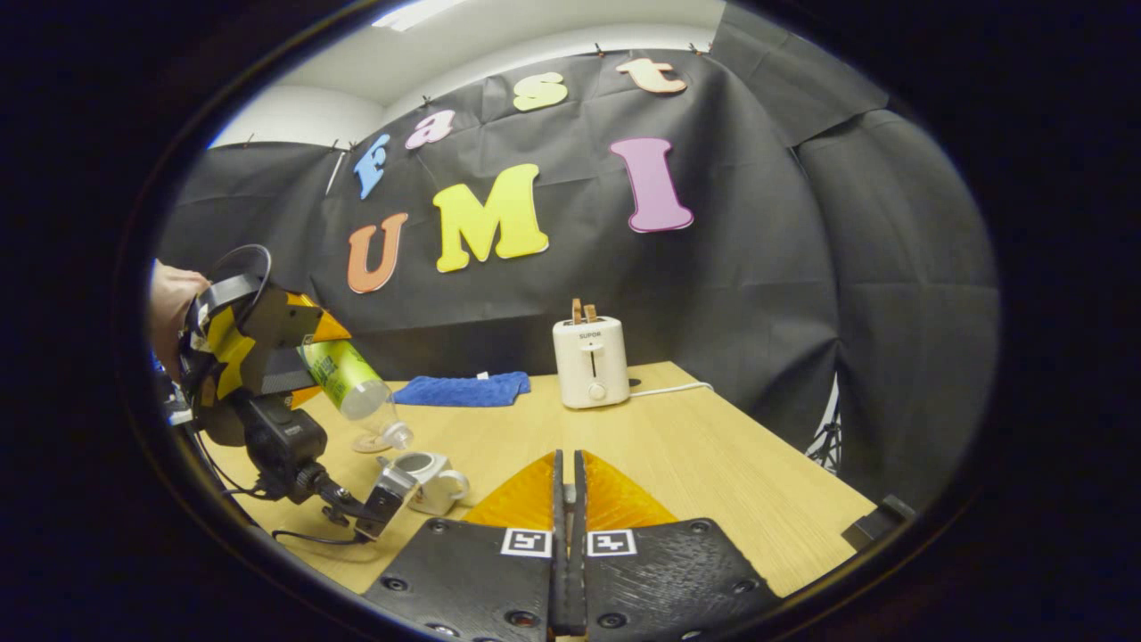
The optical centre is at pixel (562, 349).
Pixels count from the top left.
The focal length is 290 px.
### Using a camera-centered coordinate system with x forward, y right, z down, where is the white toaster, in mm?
(498, 38, -15)

